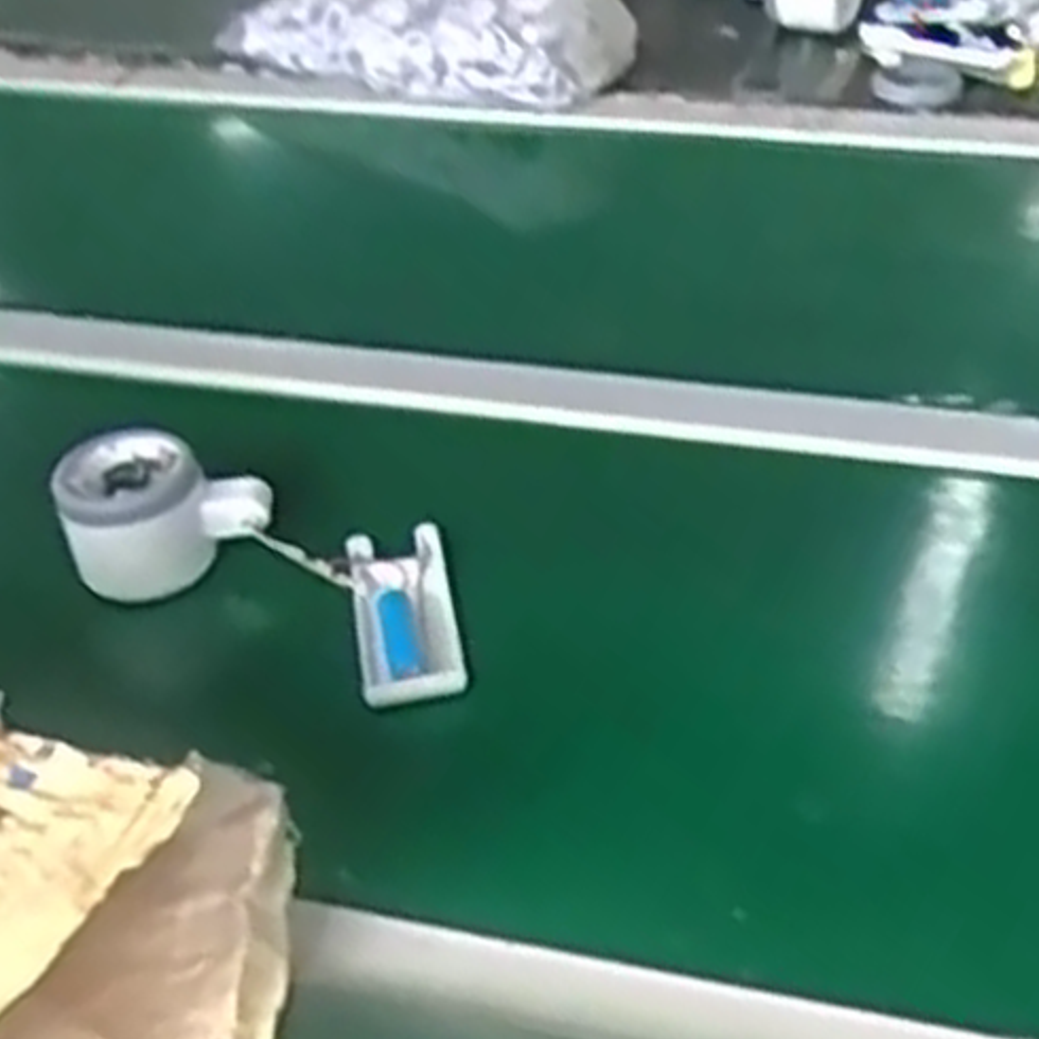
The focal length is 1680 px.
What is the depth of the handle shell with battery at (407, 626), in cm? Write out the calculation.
Edge pixels: (364, 534), (395, 707)
Real span: about 7.2 cm
Span in pixels = sqrt((395 - 364)^2 + (707 - 534)^2) = 176 px
Distance = focal length * real span / span in pixels = 1680 * 7.2 / 176 = 68.7 cm
